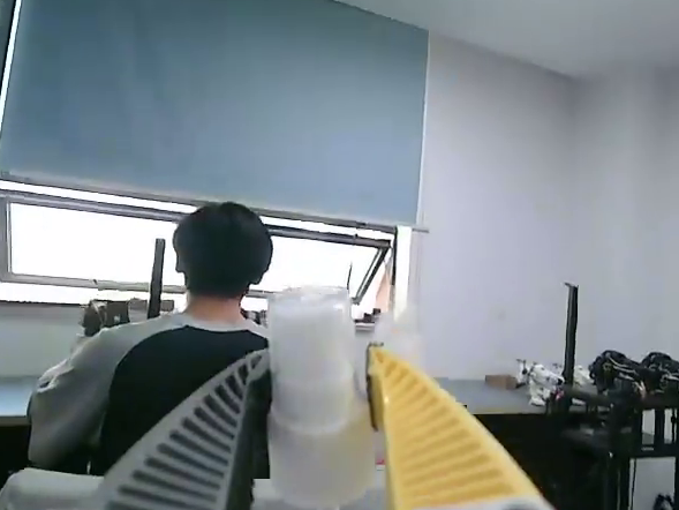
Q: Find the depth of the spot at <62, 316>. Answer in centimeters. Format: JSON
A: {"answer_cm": 206.9}
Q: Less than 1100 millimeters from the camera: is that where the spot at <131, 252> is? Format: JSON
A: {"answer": false}
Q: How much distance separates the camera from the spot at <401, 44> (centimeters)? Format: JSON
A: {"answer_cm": 248.5}
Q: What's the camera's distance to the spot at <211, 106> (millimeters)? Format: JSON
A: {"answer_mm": 2141}
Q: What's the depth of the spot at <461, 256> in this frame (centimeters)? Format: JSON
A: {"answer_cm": 263.2}
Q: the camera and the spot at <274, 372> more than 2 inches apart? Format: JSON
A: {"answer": true}
